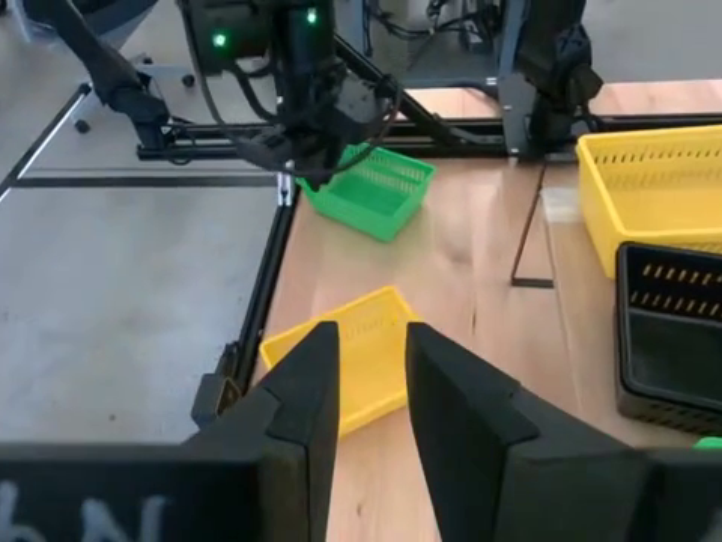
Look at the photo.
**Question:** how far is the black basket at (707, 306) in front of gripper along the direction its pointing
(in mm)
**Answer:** Approx. 206 millimeters.

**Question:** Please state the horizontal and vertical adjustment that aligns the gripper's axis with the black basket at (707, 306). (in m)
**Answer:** Right by 0.254 meters, then down by 0.085 meters.

